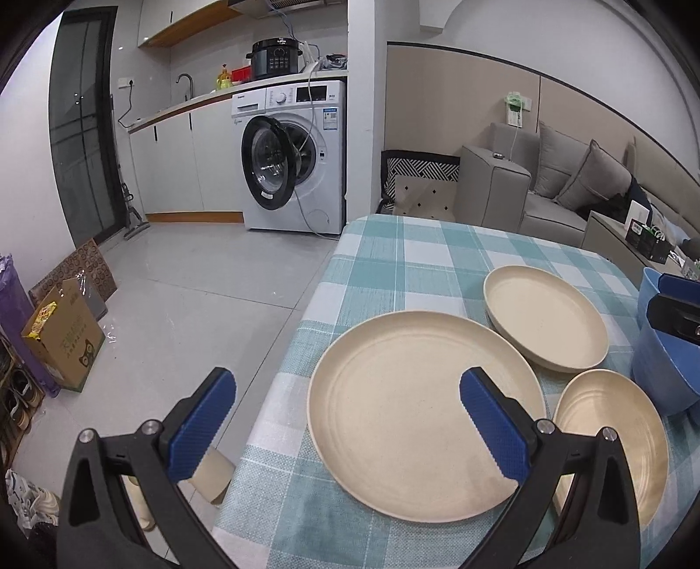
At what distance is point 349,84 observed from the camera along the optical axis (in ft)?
3.21

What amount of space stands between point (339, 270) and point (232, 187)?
147.8 centimetres

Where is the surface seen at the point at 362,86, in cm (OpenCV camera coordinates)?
(6.8, -94.4, 97.6)

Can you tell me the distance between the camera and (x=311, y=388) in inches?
7.57

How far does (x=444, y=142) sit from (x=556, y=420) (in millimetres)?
1767

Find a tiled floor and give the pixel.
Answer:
(197, 298)

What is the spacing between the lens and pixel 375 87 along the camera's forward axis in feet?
3.34

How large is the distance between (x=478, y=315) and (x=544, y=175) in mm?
1485

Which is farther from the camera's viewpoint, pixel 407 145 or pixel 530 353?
pixel 407 145

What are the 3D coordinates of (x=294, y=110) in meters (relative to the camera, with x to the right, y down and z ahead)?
(-0.257, -0.865, 1.060)

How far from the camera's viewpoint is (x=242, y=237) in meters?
1.49

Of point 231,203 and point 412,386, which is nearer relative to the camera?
point 412,386

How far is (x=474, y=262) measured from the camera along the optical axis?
1.310 ft

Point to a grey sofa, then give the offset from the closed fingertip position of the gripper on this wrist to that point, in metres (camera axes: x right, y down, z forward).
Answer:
(547, 188), offset (1.169, -0.633, 1.039)

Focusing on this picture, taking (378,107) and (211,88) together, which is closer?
(378,107)

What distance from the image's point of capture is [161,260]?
1.32m

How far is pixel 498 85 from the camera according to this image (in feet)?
3.70

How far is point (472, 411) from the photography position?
0.10 metres

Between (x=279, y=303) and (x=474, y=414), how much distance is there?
3.268ft
